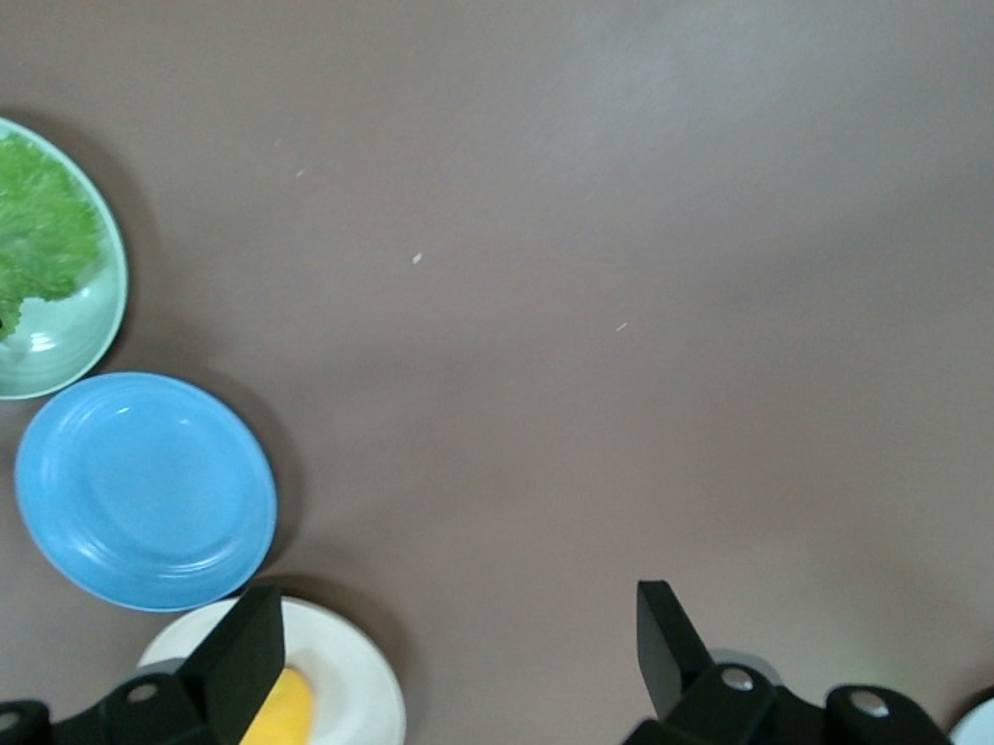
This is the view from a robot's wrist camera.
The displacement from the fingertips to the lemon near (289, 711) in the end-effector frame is 0.154 metres to the left, 0.242 metres down and 0.284 metres forward.
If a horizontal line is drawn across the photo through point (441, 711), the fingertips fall above it.
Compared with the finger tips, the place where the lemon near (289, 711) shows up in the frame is lower.
